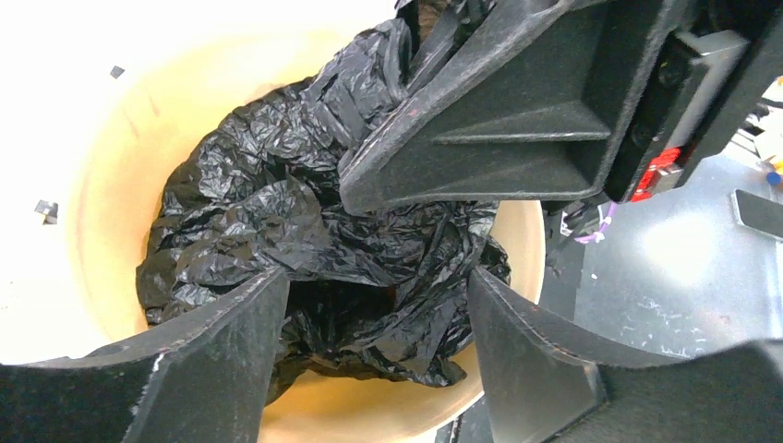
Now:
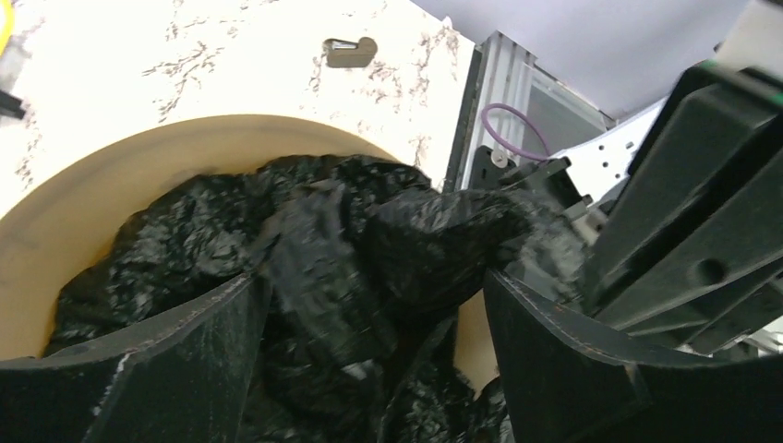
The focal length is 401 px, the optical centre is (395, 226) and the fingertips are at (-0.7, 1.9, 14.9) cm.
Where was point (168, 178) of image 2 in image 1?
[259, 85]
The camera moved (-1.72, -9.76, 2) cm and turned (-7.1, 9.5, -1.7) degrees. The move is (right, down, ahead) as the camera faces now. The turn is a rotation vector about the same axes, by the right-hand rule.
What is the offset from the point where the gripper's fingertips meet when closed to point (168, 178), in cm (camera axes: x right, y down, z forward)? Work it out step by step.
Match in image 1: (259, 85)
Lens distortion: small
Corrected for the turn = (259, 85) rotated by (7.1, -9.5, 1.7) degrees = (175, 7)
Disparity in y = 7 − 178 = -171 px
Pixels from centre = 7 − 226 = -219 px
Depth = (focal length × move down − pixels from centre × move ahead) / disparity = (401 × (-9.76) − (-219) × 2) / (-171) = (-3913.76 − (-438)) / (-171) = -3475.76 / (-171) = 20.3 cm
Right of the camera = (x − centre x) × depth / focal length = (168 − 395) × 20.3 / 401 = -11.5 cm
Down from the camera = (y − centre y) × depth / focal length = (178 − 226) × 20.3 / 401 = -2.4 cm
From the fingertips = (right, down, depth) − fingertips = (-11.5, -2.4, 20.3) − (-0.7, 1.9, 14.9) = (-10.8, -4.3, 5.4) cm
Would the fingertips close on that exact spot? no
